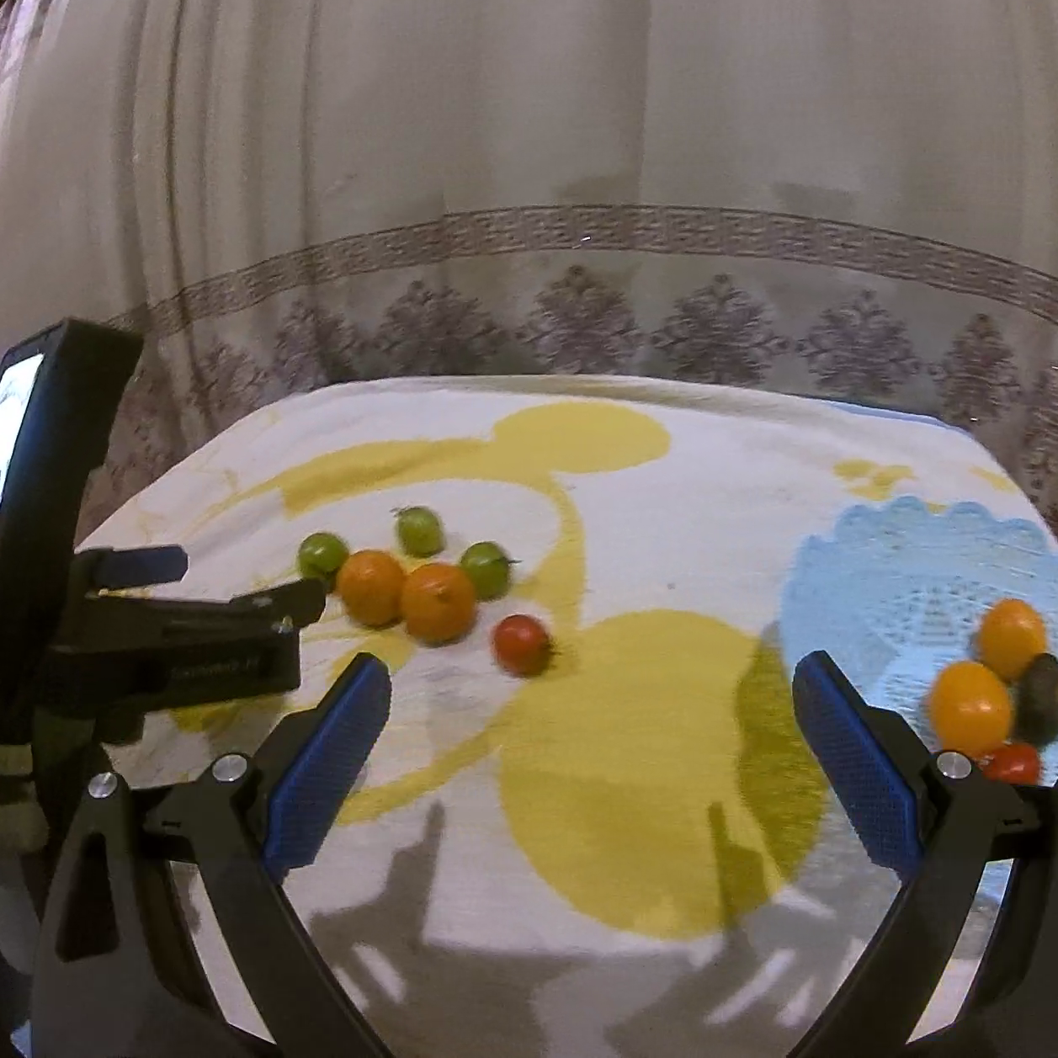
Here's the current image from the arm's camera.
Input: If the red tomato at <996, 763> tows the orange at <440, 596> behind it, which way is the pair heading in the image, right or left?
Output: right
Input: Is the red tomato-like fruit at <519, 638>'s pixel column index in the image higher than the red tomato at <996, 763>'s?
Output: no
Input: Picture a shutter sliding down over the image from the top. Which gets covered first: the orange at <440, 596> or the red tomato at <996, 763>?
Output: the orange
